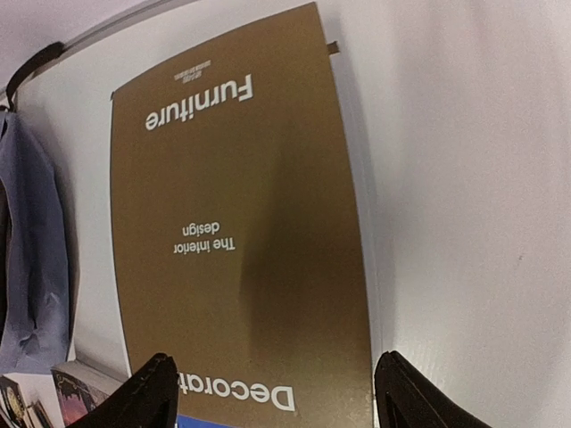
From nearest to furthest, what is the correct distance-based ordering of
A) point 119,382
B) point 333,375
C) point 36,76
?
point 333,375, point 119,382, point 36,76

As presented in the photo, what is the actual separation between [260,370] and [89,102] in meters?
0.30

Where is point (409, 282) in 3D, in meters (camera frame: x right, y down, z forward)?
(0.069, 0.036, 0.151)

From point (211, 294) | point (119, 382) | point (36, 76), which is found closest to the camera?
point (211, 294)

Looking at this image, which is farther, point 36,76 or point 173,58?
point 36,76

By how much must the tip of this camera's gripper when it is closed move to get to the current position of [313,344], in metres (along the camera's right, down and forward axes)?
(0.012, 0.004, 0.029)

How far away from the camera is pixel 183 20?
0.23 m

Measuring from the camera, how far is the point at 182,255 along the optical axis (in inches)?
6.00

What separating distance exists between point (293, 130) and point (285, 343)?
0.10 meters

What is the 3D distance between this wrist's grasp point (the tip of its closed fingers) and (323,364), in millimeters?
34

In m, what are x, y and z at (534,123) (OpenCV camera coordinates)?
(0.144, -0.051, 0.126)

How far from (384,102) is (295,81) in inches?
2.33

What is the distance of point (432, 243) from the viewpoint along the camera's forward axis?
0.15 metres

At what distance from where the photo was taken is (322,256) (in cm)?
12.5

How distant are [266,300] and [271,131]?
7.6 centimetres

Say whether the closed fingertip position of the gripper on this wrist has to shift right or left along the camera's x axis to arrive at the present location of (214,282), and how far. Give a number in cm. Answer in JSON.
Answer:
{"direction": "left", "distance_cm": 3.3}

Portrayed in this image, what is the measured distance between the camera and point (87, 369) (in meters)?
0.24

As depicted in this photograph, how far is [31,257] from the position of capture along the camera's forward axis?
0.749 ft

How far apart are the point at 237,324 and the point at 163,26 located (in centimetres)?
26.1

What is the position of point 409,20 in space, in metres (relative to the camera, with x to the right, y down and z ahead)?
(0.082, -0.122, 0.156)

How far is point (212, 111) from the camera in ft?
0.49

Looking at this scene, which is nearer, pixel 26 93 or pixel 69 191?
pixel 69 191

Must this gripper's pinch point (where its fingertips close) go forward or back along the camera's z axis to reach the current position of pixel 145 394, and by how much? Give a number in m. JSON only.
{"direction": "back", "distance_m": 0.028}

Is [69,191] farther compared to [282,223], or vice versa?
[69,191]

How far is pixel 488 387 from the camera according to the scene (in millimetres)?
127

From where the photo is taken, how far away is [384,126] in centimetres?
16.0

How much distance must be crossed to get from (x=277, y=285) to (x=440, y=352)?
0.10 metres
